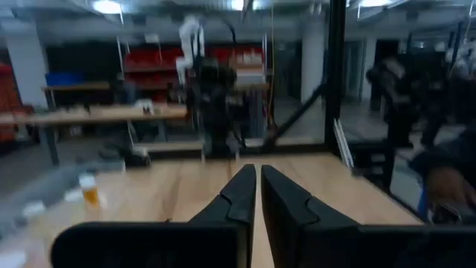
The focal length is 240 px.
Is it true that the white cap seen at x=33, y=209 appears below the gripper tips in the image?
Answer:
Yes.
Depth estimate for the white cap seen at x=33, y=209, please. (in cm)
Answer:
Roughly 37.2cm.
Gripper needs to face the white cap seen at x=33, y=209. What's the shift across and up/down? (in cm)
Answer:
Translate 33.3cm left and 17.9cm down.
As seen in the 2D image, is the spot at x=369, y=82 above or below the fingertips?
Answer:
The spot at x=369, y=82 appears above the fingertips in the 2D image.
